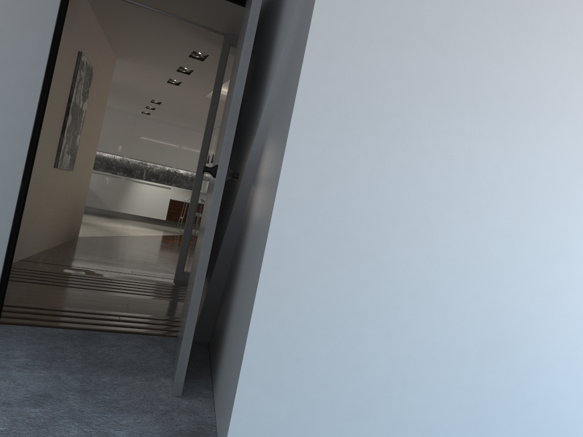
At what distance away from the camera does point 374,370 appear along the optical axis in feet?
5.85

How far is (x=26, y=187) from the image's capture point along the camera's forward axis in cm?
282

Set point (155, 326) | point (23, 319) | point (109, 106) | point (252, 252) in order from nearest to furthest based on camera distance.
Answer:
point (252, 252) → point (23, 319) → point (155, 326) → point (109, 106)

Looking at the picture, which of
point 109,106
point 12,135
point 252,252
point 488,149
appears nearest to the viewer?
point 488,149

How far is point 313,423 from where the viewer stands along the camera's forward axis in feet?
5.73

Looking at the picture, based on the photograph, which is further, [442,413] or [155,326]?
[155,326]

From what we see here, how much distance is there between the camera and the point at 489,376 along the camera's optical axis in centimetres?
188

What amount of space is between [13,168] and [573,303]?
270 centimetres

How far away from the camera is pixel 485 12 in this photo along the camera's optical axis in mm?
1812

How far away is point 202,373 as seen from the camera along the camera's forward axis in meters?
2.59

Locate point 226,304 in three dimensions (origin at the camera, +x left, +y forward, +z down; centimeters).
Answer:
(31, 257, 42)

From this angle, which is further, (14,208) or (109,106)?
(109,106)

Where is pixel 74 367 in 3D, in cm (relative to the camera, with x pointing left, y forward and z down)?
(94, 239, 65)

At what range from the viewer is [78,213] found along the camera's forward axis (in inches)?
277

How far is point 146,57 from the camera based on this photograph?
6.97 m

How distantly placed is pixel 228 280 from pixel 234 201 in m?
0.43

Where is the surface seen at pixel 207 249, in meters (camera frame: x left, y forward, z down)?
(0.35, 2.24, 0.13)

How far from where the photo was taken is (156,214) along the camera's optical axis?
13.1m

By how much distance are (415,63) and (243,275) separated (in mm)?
1063

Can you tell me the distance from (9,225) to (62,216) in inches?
139

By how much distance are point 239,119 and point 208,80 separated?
4.72 metres

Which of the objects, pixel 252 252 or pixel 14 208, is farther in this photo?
pixel 14 208

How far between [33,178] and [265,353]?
3.74 meters
